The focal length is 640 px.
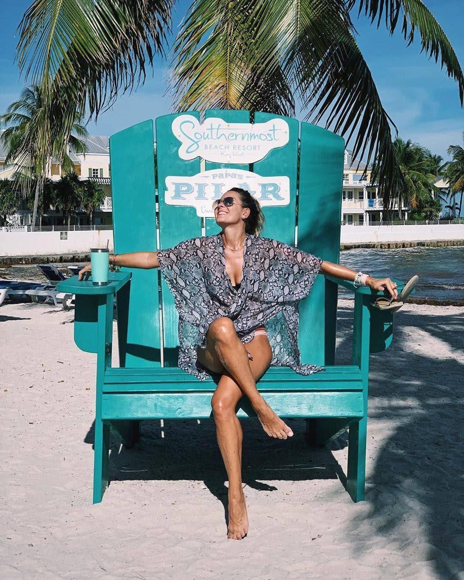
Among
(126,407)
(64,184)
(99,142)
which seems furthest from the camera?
(99,142)

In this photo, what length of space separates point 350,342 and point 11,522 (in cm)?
498

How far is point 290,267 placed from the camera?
9.70 feet

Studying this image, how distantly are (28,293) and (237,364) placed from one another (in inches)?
346

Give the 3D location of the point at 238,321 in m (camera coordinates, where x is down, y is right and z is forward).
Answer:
(0.14, 0.03, 2.87)

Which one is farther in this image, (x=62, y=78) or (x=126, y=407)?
(x=62, y=78)

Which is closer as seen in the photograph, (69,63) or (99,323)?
(99,323)

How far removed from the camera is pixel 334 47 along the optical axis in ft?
21.1

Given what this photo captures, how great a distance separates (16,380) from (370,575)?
3.64m

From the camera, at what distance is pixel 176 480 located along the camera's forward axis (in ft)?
10.2

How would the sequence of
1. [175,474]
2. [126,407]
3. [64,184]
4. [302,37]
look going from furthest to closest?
[64,184]
[302,37]
[175,474]
[126,407]

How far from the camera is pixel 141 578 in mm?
2182

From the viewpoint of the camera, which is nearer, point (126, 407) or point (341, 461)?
point (126, 407)

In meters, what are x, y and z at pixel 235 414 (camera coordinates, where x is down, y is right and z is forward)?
(0.50, 0.01, 2.60)

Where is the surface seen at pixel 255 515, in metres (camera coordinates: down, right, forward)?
(0.95, 0.10, 2.68)

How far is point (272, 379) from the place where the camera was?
8.71ft

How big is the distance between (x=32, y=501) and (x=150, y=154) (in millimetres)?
1867

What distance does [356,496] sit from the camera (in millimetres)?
2773

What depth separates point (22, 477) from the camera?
3.06 metres

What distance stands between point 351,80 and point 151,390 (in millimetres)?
5178

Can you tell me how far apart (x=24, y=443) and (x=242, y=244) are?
1.70m

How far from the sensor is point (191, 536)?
8.16 ft

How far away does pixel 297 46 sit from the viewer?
6074mm
